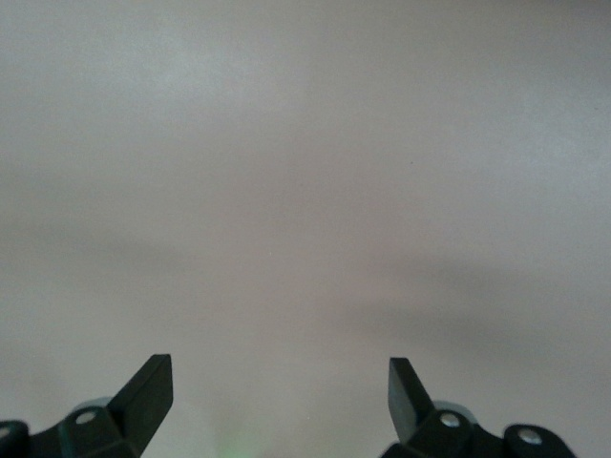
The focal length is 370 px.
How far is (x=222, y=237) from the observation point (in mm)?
547

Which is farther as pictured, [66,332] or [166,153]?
[66,332]

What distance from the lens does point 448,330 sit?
1.819ft

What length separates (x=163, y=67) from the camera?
0.501 meters

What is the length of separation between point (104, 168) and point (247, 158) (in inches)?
8.40

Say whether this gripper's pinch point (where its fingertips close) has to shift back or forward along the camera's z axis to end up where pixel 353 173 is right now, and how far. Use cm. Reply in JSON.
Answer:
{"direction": "forward", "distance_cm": 35.1}

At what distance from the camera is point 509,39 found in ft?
1.527

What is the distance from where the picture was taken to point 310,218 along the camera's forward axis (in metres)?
0.532

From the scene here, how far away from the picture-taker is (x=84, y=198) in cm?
54.8

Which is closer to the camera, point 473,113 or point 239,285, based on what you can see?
point 473,113

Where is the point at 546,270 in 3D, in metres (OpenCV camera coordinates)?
(0.342, 0.057, 0.525)

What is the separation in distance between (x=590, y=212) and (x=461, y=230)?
17.5 centimetres

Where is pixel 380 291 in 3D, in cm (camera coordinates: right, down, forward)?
(10.8, 9.1, 54.9)

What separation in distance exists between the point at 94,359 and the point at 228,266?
288 mm

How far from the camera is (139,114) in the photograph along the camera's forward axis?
0.517 m

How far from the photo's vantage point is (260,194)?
0.530 metres

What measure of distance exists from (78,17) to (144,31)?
9.2 centimetres

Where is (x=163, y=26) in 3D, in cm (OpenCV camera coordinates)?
(-19.3, -27.3, 49.0)

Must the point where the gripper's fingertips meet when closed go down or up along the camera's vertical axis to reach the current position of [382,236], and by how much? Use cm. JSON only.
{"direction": "up", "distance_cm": 5.2}

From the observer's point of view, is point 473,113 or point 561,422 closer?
point 473,113

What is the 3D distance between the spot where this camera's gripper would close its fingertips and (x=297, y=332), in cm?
42.0

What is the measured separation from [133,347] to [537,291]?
0.631 m

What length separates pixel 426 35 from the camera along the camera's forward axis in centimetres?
47.1

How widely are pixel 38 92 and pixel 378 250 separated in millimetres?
534

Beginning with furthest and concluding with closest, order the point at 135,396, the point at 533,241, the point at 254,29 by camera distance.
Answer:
1. the point at 533,241
2. the point at 254,29
3. the point at 135,396

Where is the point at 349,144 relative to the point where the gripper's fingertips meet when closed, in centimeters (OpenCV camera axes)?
(6.8, -17.8, 34.3)

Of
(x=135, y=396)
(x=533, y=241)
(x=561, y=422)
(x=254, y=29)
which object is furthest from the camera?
(x=561, y=422)
